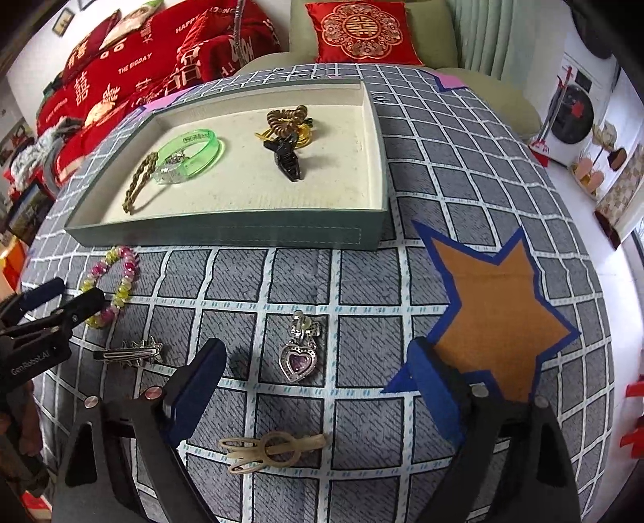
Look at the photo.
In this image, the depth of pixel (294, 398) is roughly 11.0 centimeters.
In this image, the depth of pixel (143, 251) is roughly 16.0 centimeters.
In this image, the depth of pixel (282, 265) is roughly 14.2 centimeters.
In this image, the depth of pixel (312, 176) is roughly 17.6 centimeters.
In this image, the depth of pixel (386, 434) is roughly 9.7 centimeters.
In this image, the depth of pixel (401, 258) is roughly 14.0 centimeters.
